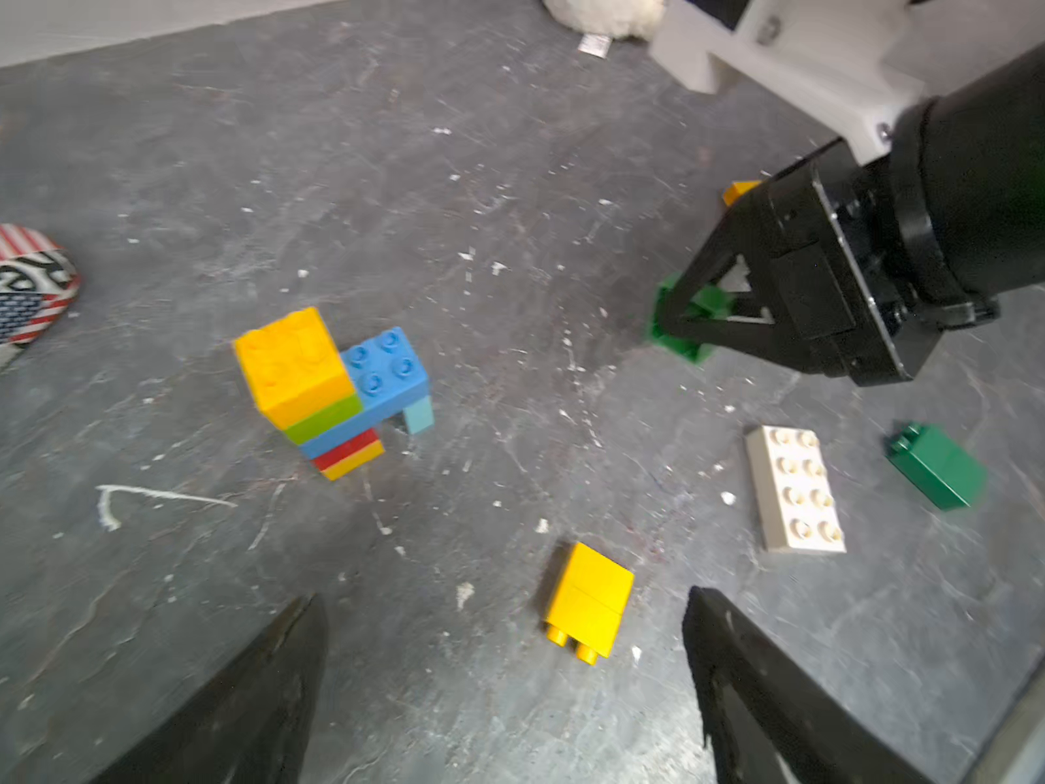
1. Starting at the white brick at x=796, y=500 in the picture, which horizontal direction leads toward the yellow brick at x=590, y=600, left or right?
Options: left | right
left
2. If I put my fingers on the left side of the white brick at x=796, y=500, from the camera's view, are they between the white brick at x=796, y=500 and the yellow brick at x=590, y=600?
Options: no | yes
yes
